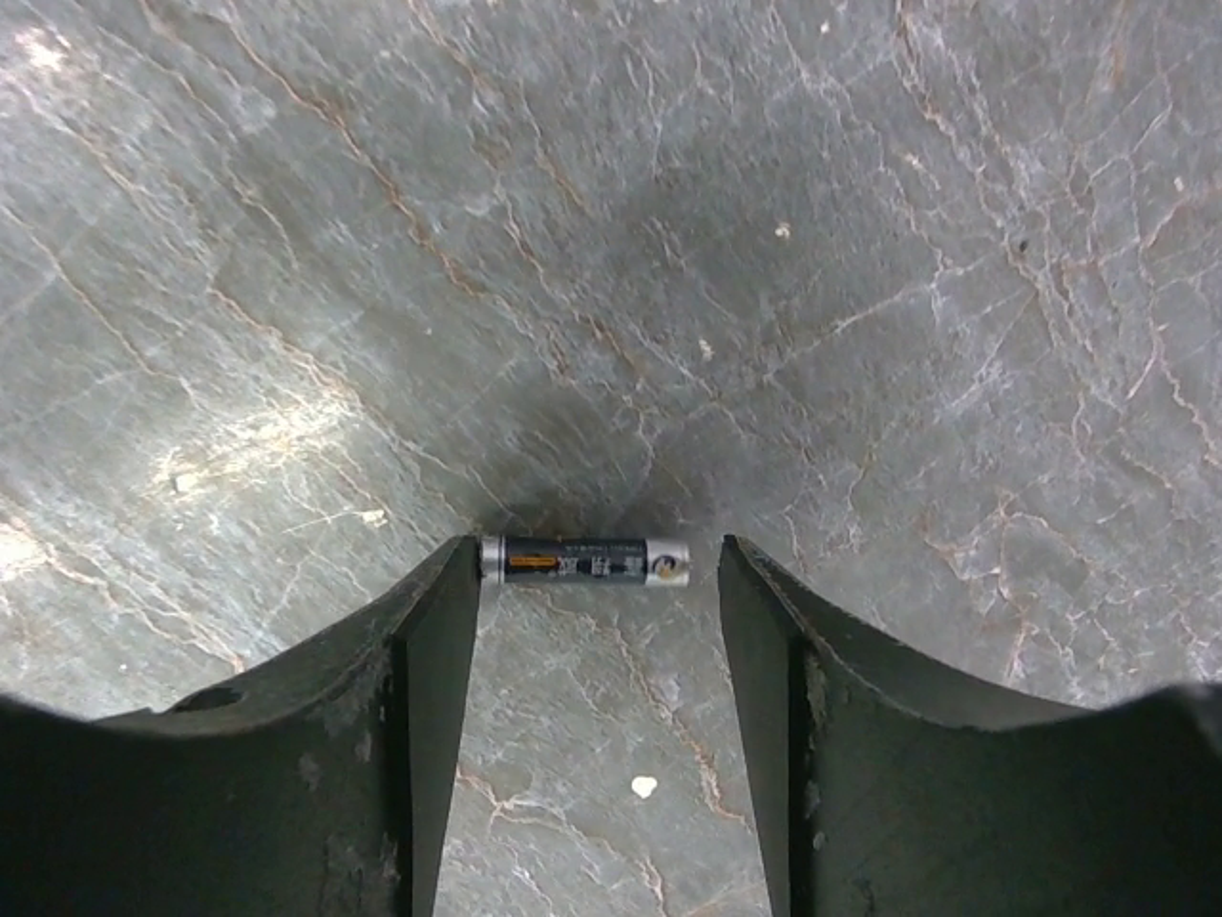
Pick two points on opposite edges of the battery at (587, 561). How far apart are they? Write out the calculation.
Actual size ≈ 4.2 cm
Endpoints: (481, 560), (689, 563)
Apparent size = √((689 - 481)² + (563 - 560)²) = 208 px
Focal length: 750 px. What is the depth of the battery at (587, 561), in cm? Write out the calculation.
Distance from the camera = focal length · actual size / apparent size = 750 · 4.2 / 208 = 15.1 cm
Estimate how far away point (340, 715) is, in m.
0.072
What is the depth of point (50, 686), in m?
0.151
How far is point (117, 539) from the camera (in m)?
0.141
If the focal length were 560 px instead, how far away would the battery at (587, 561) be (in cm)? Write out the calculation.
Distance from the camera = focal length · actual size / apparent size = 560 · 4.2 / 208 = 11.3 cm
